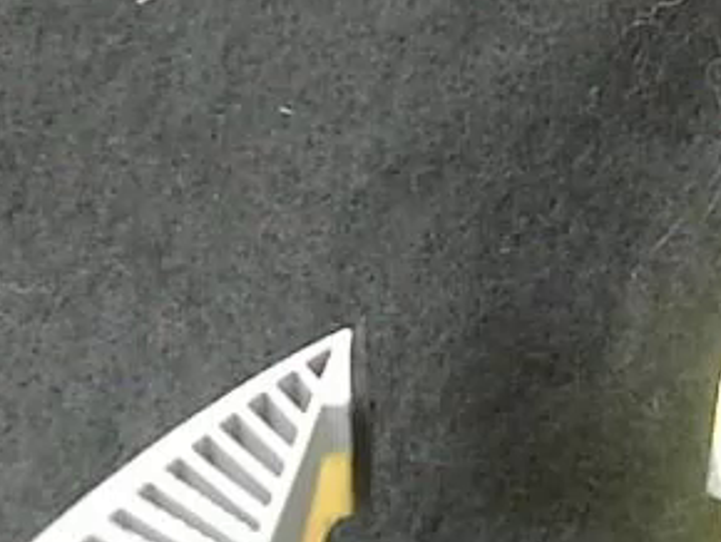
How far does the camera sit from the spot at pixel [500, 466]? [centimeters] 14.0
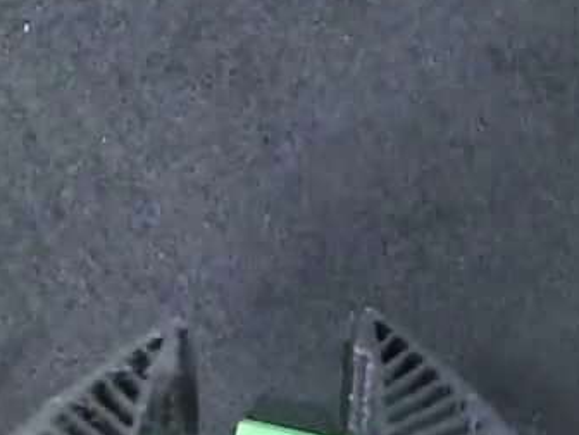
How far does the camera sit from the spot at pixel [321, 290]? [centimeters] 15.9
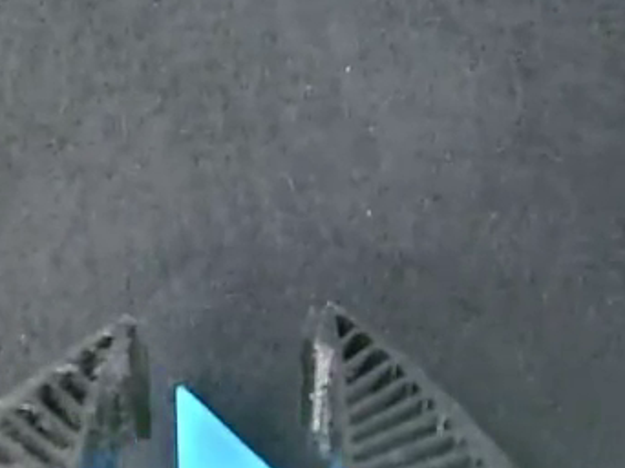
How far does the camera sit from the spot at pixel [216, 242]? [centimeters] 15.4
